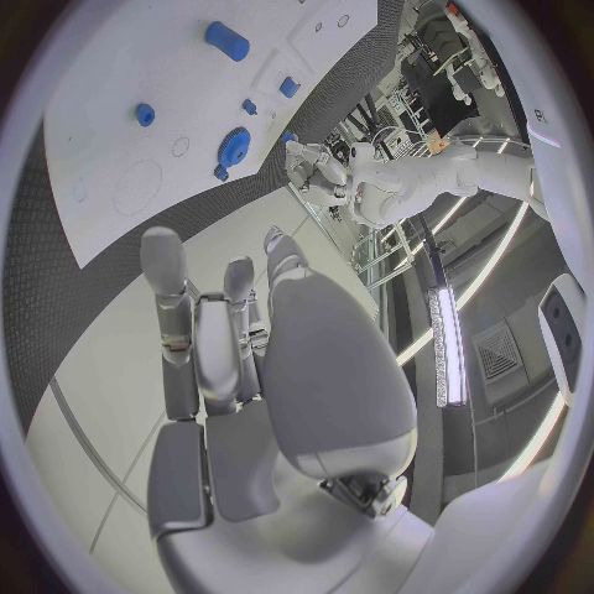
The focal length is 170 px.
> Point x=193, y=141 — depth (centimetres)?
Depth: 15.6 centimetres.
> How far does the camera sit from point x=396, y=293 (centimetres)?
Somewhere near 228.3 centimetres.
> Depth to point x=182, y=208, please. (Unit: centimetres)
The depth is 24.3 centimetres.
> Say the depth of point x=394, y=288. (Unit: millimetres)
2368 millimetres.
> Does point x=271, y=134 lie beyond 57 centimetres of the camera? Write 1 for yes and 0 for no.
0
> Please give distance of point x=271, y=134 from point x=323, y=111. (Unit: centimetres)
I'd say 20.7 centimetres.
